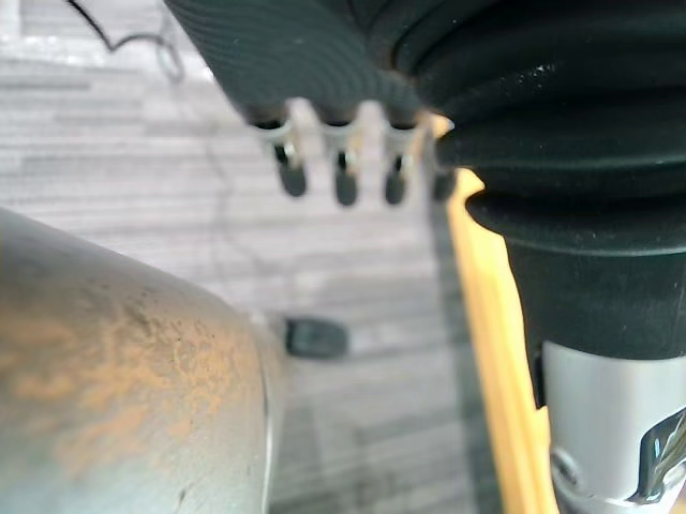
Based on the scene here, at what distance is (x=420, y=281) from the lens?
60.1 cm

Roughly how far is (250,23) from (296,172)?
0.089 meters

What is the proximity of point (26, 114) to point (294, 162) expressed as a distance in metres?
0.647

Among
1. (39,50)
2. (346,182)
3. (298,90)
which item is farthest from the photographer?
(39,50)

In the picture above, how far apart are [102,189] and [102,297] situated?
1.820 feet

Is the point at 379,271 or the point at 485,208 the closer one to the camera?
the point at 485,208

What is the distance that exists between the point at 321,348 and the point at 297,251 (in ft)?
0.560

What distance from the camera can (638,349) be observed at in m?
0.062

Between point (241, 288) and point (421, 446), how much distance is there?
1.276 feet

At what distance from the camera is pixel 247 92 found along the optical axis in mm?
93

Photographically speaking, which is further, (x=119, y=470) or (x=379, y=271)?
(x=379, y=271)

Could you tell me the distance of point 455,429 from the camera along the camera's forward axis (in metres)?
0.545

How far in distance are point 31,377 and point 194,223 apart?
0.521m

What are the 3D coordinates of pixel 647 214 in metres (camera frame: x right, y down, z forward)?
(0.046, -0.008, 0.050)

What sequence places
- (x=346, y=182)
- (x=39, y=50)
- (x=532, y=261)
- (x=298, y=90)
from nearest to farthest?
1. (x=532, y=261)
2. (x=298, y=90)
3. (x=346, y=182)
4. (x=39, y=50)

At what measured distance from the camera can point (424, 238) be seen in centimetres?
62.7

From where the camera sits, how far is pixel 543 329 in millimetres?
74

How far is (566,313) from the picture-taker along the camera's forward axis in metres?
0.068

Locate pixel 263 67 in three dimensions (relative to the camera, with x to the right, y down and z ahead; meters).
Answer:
(-0.023, -0.051, 0.083)

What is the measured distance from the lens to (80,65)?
0.557 metres

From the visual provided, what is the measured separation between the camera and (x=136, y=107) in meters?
0.563

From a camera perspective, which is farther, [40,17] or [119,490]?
[40,17]

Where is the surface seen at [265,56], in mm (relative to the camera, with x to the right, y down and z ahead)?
(-21, -51, 80)
